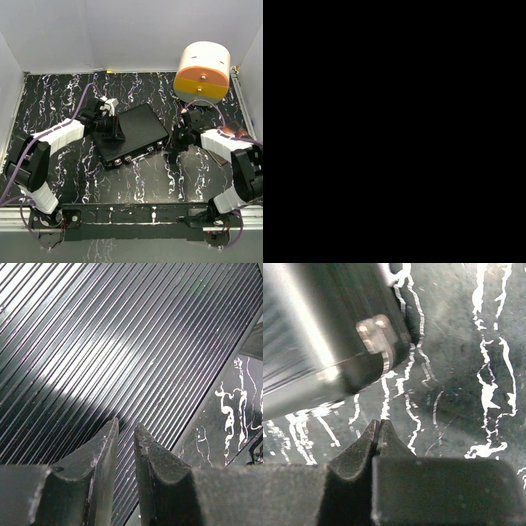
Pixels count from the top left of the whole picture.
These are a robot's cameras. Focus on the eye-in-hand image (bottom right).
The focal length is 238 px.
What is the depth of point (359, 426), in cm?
20.2
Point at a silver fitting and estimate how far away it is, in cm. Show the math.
Pixel: (376, 334)
Opposite edges: (369, 318), (394, 362)
Span in the image = sqrt((394 - 369)^2 + (362 - 318)^2) = 51 px
True span: about 2.3 cm
Depth = focal length * true span / span in the image = 238 * 2.3 / 51 = 10.7 cm
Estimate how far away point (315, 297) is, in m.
0.08
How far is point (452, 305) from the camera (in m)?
0.12
